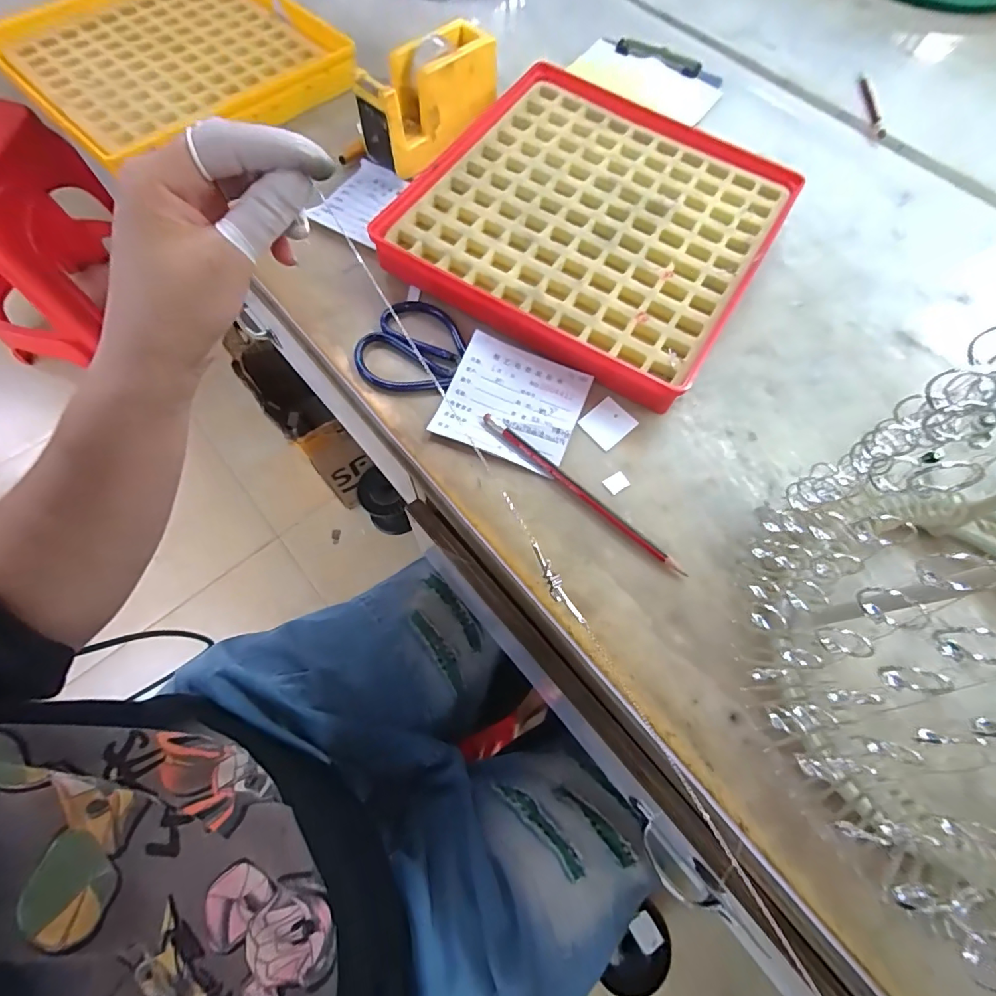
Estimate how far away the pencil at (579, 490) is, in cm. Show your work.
Opposite edges: (482, 417), (684, 574)
Real size parallel to the image plane ≈ 17.3 cm
Size in pixels = √((684 − 482)² + (574 − 417)²) = 256 px
Focal length ≈ 480 px
Distance = focal length × real size ÷ size in pixels = 480 × 17.3 ÷ 256 = 32.4 cm
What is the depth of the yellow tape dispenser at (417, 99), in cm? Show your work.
Opposite edges: (368, 158), (491, 35)
Real size parallel to the image plane ≈ 15.7 cm
Size in pixels = √((491 − 368)² + (158 − 35)²) = 174 px
Distance = focal length × real size ÷ size in pixels = 480 × 15.7 ÷ 174 = 43.3 cm
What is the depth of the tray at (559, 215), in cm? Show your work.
Opposite edges: (439, 155), (737, 305)
Real size parallel to the image plane ≈ 28.6 cm
Size in pixels = √((737 − 439)² + (305 − 155)²) = 334 px
Distance = focal length × real size ÷ size in pixels = 480 × 28.6 ÷ 334 = 41.1 cm
